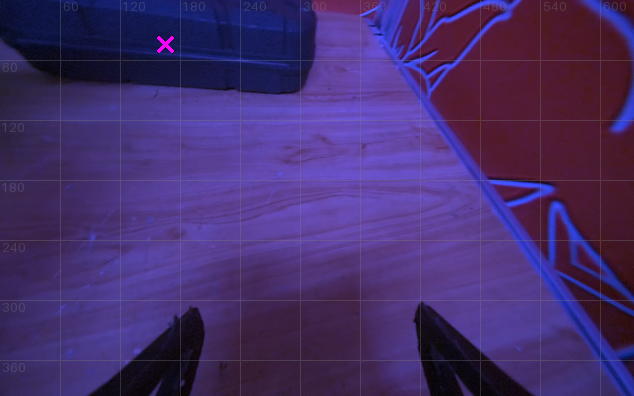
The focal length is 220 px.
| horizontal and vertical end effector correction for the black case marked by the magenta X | Left by 112mm, then up by 106mm |
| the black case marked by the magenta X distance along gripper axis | 146mm |
